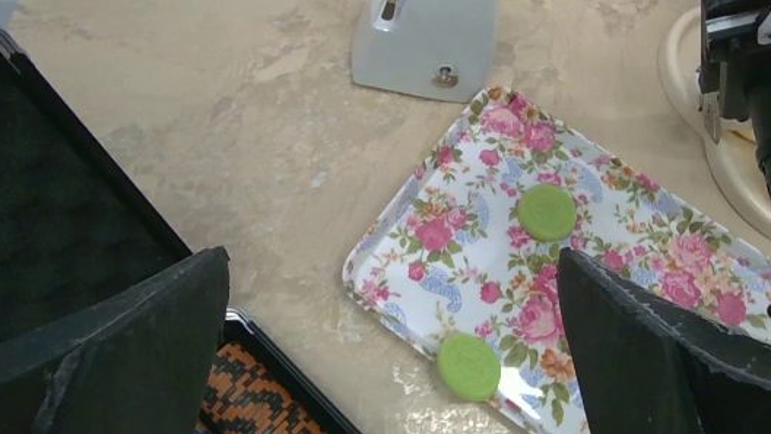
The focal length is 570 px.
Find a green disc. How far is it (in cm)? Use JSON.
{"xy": [469, 367], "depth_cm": 36.3}
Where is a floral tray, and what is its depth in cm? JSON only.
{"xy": [447, 263], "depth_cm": 40.8}
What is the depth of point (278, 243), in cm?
40.1
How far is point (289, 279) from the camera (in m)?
0.391
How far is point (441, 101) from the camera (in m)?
0.470
